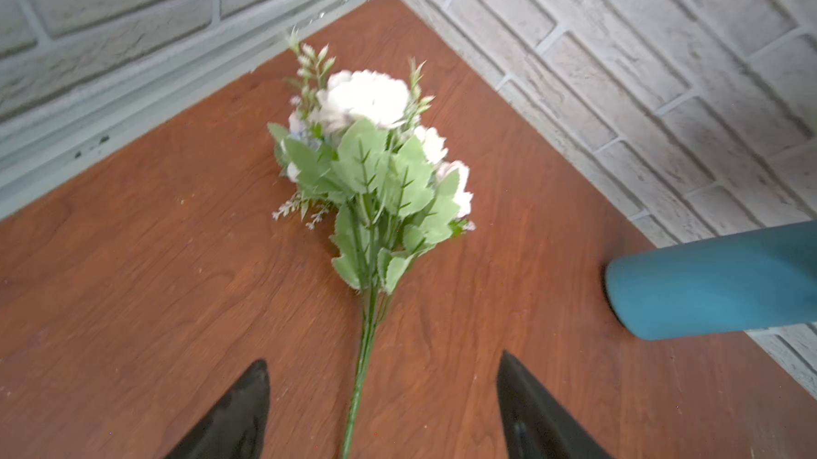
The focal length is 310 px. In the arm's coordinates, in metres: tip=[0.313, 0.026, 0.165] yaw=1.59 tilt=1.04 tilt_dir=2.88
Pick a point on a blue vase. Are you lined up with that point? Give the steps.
Blue vase: at (725, 281)
Where the gripper would land if lowered vertically: (288, 379)
Offset right in the image ≈ 0.394 m
Offset up in the image ≈ 0.075 m
Image right, in the arm's axes = (cos(yaw), sin(yaw)) = (cos(1.59), sin(1.59)) = (-0.019, 1.000)
Image up, in the arm's axes = (-sin(yaw), cos(yaw)) = (-1.000, -0.019)
Move = offset right * image right + offset up * image up = 0.394 * (-0.019, 1.000) + 0.075 * (-1.000, -0.019) = (-0.082, 0.393) m
New position = tip + move = (0.313, 0.026) + (-0.082, 0.393) = (0.231, 0.419) m
Distance to move = sqrt((-0.082)^2 + 0.393^2) = 0.401 m
Lined up (within 0.02 m)? 0.401 >= 0.02, so no
